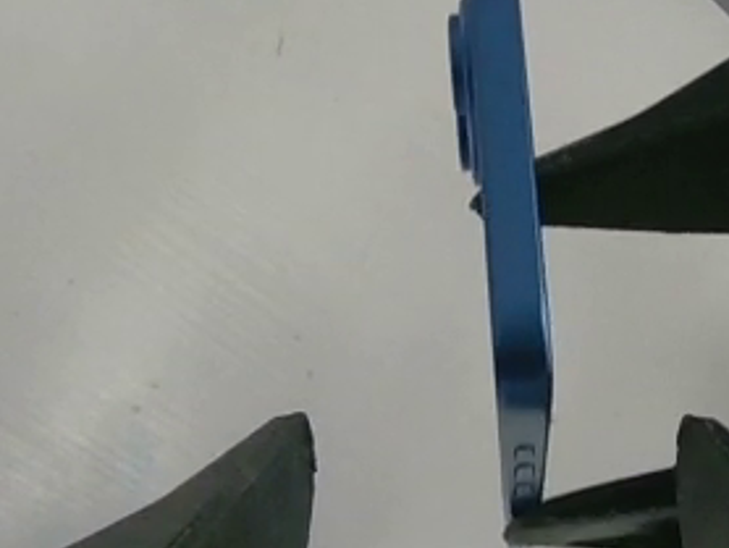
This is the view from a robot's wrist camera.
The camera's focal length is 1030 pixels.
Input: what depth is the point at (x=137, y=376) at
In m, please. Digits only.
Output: 0.403
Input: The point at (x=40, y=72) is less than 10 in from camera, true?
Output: No.
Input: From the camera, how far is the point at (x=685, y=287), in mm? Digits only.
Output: 577
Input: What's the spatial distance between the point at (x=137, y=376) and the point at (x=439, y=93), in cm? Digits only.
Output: 22.6
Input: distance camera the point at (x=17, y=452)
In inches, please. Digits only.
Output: 14.6
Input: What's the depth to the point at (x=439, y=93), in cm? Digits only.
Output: 53.7
